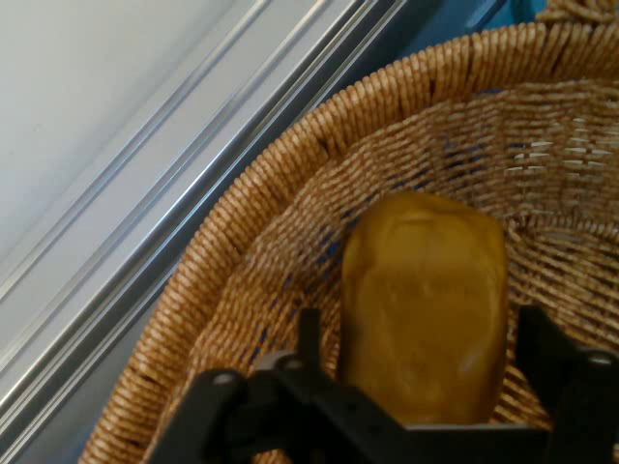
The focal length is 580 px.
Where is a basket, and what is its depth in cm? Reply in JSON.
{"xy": [242, 242], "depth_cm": 19.9}
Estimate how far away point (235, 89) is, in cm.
33.0
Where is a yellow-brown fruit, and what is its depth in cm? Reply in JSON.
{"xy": [426, 299], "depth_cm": 18.4}
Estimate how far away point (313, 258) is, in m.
0.229
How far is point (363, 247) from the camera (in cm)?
20.0
